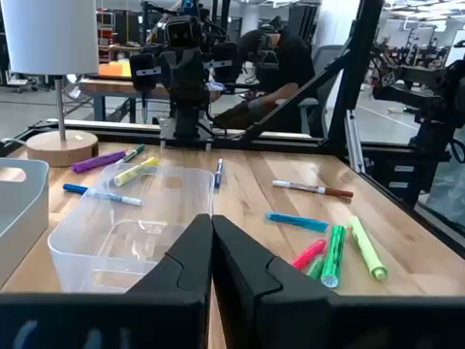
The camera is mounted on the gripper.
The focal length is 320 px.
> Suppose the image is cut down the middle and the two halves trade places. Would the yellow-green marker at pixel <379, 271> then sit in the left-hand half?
yes
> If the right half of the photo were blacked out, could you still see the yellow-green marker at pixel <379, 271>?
no
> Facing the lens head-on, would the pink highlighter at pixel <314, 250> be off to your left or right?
left
